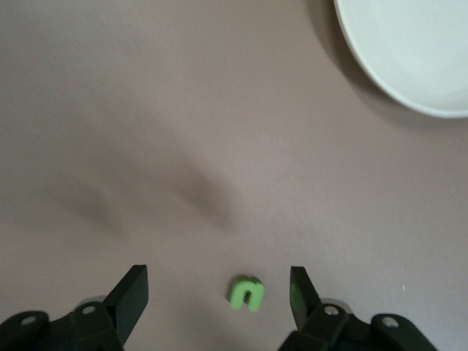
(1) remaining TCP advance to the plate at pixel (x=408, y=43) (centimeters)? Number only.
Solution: 5.5
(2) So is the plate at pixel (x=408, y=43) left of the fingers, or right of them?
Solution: right
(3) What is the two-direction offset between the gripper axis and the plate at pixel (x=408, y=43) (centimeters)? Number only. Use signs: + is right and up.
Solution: [13.6, 15.7]
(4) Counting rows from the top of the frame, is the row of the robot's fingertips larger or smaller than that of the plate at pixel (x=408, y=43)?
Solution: larger
